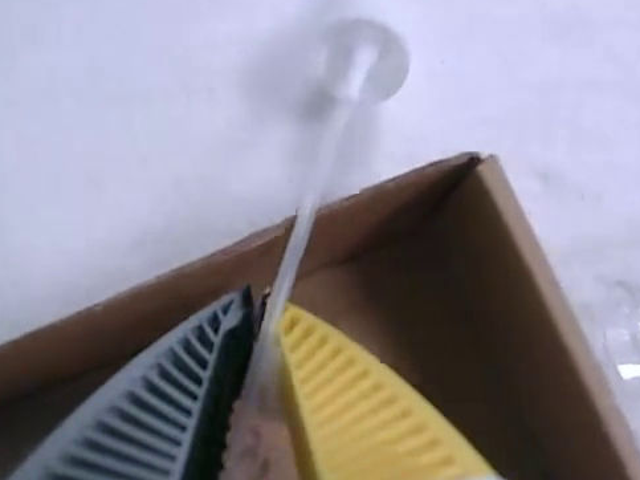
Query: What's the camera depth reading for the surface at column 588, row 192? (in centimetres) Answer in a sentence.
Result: It's about 18.0 cm away.
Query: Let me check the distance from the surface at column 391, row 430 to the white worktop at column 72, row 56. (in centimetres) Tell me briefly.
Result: Best guess: 16.4 cm.
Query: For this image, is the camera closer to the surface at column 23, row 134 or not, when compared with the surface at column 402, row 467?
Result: No.
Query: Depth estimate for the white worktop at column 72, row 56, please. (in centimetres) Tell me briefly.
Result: Looks like 19.5 cm.
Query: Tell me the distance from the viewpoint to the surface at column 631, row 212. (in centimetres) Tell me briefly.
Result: Approximately 17.6 cm.
